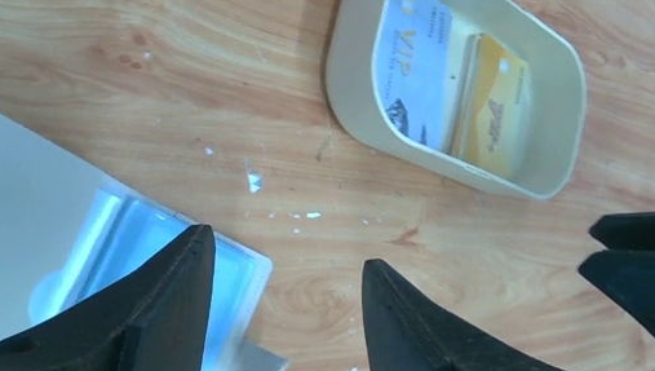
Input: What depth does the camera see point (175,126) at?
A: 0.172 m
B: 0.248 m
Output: B
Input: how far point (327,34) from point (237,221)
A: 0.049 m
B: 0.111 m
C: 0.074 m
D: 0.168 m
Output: B
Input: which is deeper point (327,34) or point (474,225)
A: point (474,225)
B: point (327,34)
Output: A
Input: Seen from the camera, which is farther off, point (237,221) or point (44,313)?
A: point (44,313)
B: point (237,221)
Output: B
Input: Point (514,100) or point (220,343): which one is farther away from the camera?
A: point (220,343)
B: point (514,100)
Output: B
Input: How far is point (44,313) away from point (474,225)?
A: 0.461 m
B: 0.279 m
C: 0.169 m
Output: B
